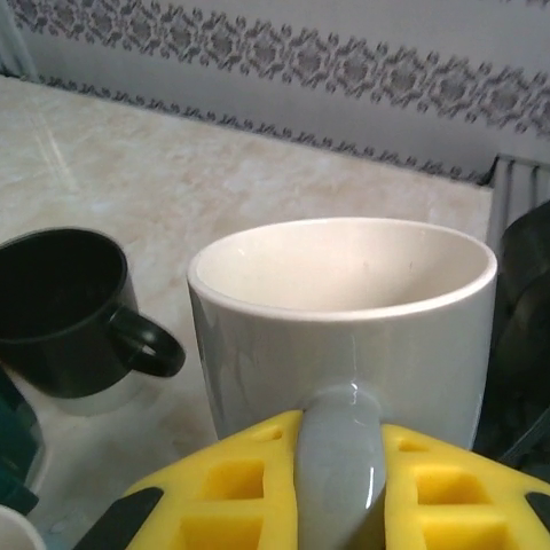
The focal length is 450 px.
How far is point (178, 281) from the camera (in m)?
0.39
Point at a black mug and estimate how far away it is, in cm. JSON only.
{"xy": [89, 321], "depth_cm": 23.5}
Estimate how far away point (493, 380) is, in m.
0.32
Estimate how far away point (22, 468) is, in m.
0.24
